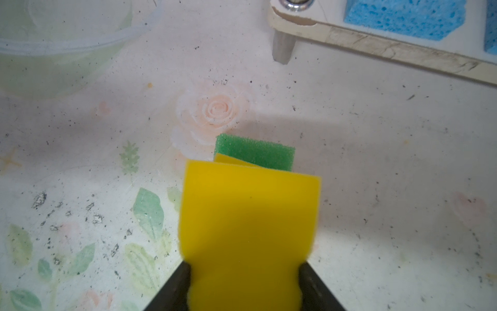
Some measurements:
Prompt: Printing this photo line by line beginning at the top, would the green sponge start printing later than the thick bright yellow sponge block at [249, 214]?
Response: No

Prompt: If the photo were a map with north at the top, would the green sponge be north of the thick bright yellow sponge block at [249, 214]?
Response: Yes

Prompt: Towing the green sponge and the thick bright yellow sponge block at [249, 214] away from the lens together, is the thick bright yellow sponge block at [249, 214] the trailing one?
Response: Yes

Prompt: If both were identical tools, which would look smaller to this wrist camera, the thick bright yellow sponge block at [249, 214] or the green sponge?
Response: The green sponge

